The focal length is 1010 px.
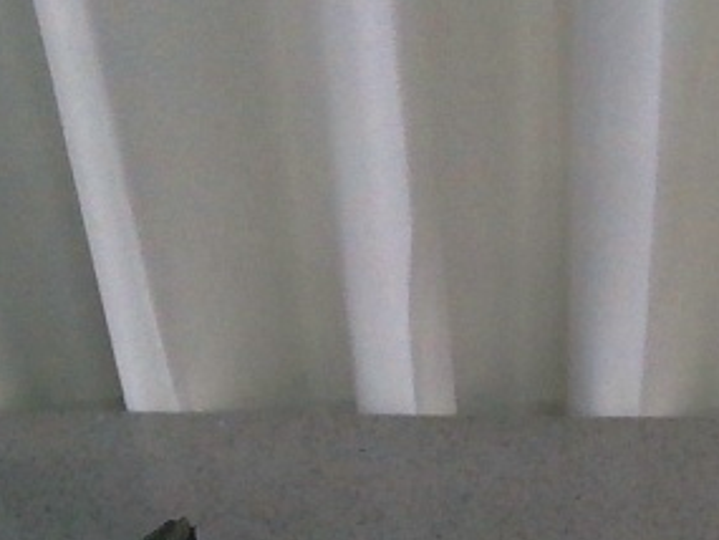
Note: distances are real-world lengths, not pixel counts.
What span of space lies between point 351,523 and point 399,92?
9.54 inches

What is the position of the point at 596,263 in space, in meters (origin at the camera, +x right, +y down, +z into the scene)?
(0.148, -0.004, 0.614)

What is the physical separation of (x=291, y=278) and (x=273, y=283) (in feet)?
0.041

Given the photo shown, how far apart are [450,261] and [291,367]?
6.17 inches

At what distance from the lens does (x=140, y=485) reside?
623mm

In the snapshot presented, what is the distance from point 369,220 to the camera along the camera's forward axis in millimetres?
616

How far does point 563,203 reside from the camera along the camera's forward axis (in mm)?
626

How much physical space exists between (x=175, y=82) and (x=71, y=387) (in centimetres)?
26.6

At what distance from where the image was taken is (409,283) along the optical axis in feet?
2.031

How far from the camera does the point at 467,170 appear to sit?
0.610 meters

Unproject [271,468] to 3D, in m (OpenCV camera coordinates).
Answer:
(-0.053, 0.122, 0.626)

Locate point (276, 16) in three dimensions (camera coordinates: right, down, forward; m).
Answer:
(-0.046, -0.147, 0.610)

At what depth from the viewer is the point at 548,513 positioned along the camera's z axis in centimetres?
55.9

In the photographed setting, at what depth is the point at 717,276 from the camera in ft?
2.029

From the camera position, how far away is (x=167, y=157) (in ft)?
2.014

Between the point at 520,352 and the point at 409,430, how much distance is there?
9.7 cm

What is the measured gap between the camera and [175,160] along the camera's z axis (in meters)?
0.617

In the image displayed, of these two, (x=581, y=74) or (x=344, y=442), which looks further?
(x=344, y=442)

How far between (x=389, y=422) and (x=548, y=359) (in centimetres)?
11.8
